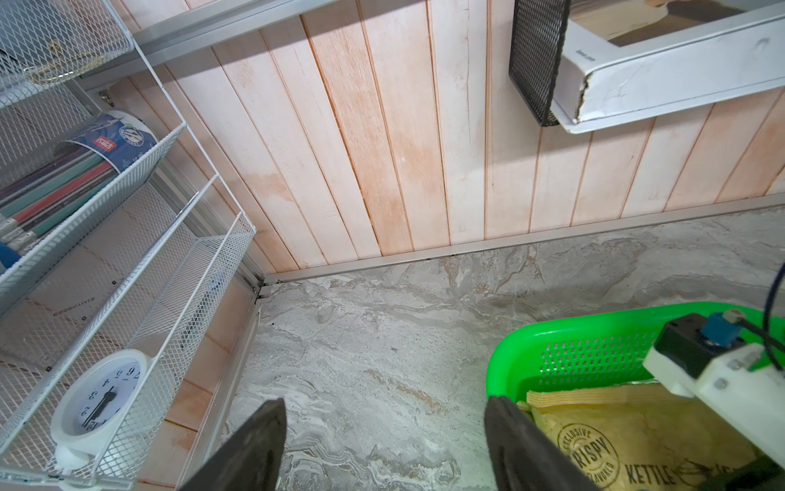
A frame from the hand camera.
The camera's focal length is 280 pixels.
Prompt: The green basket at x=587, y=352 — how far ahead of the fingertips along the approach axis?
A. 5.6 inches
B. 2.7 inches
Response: A

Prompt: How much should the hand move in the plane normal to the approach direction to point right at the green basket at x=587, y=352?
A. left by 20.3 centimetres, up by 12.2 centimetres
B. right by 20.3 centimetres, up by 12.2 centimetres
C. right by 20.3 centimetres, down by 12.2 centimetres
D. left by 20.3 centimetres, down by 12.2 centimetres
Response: C

